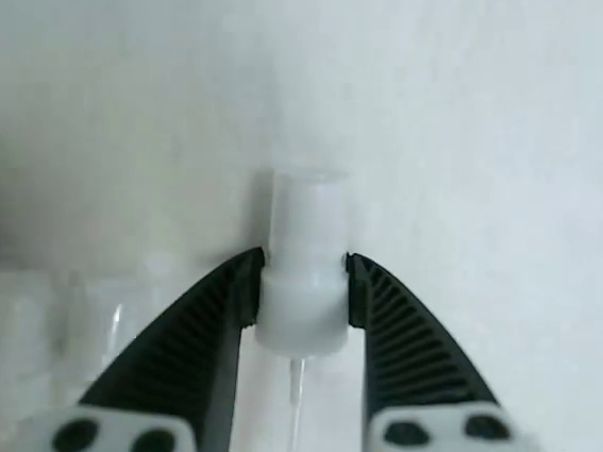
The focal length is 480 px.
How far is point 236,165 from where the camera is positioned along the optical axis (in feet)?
0.46

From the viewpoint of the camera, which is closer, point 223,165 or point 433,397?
point 433,397

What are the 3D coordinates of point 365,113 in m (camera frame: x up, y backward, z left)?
(0.033, -0.138, -0.018)

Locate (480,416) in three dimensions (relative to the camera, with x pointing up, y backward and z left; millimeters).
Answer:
(-31, -79, -29)

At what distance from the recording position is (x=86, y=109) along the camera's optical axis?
0.13 meters

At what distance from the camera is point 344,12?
128mm

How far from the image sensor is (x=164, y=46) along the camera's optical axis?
130 mm

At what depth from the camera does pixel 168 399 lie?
0.09 m

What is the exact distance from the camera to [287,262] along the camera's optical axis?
127mm

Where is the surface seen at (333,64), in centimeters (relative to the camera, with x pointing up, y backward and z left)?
(4.5, -13.3, -0.9)

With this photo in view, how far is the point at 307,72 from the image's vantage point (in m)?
0.13

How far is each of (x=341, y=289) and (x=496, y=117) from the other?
6.8 centimetres

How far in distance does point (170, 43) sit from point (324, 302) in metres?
0.08

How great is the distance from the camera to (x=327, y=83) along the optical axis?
134mm

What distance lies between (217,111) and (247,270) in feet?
0.15

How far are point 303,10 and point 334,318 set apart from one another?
8.3cm

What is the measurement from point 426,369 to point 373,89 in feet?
0.26

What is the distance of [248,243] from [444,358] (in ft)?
0.24

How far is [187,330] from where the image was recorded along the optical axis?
0.335ft

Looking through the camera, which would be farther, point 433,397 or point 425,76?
point 425,76
